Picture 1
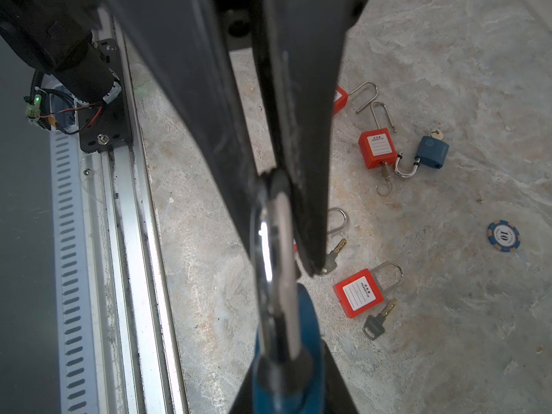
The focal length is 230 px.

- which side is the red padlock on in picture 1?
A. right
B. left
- A
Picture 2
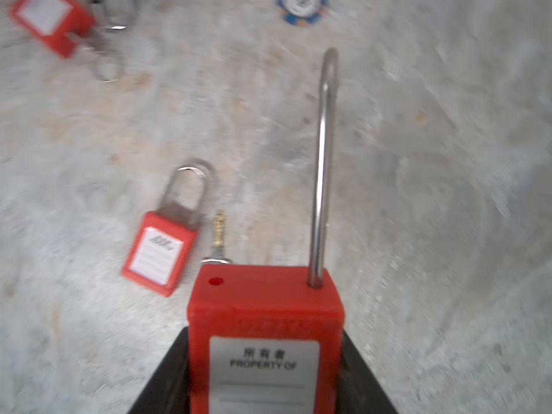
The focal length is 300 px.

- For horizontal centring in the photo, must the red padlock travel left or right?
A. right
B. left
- A
